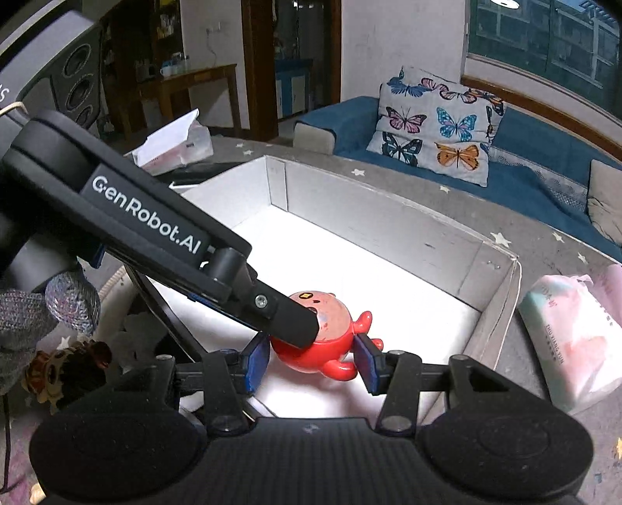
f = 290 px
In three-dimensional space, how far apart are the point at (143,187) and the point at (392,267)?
10 inches
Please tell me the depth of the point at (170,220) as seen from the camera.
3 inches
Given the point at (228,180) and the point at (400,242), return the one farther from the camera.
The point at (228,180)
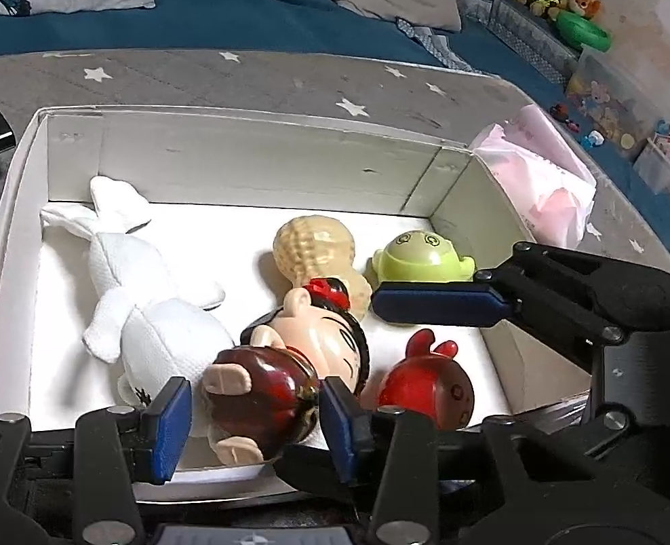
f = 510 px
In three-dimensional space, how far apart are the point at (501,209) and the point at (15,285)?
11 inches
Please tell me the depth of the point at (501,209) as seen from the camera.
13 inches
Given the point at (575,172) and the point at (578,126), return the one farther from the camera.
The point at (578,126)
